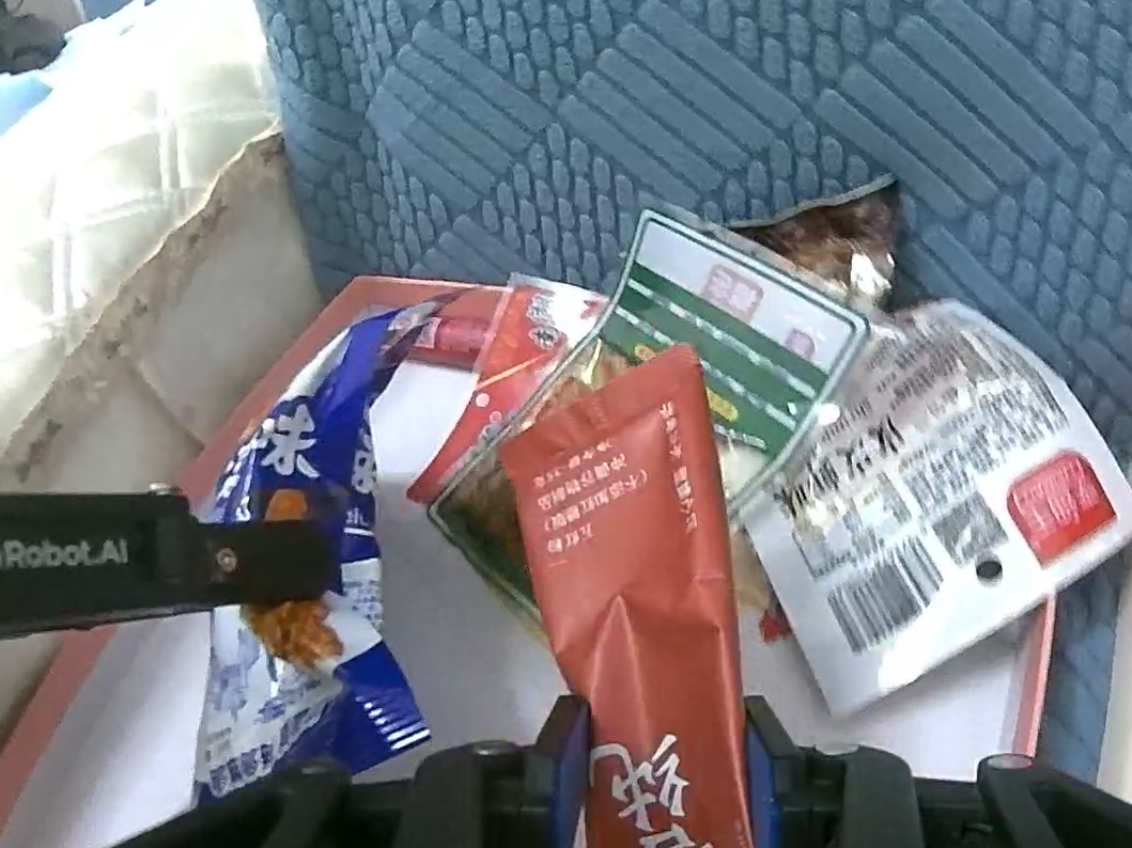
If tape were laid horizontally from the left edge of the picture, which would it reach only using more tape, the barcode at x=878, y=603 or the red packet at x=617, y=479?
the barcode
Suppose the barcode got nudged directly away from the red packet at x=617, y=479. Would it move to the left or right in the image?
right
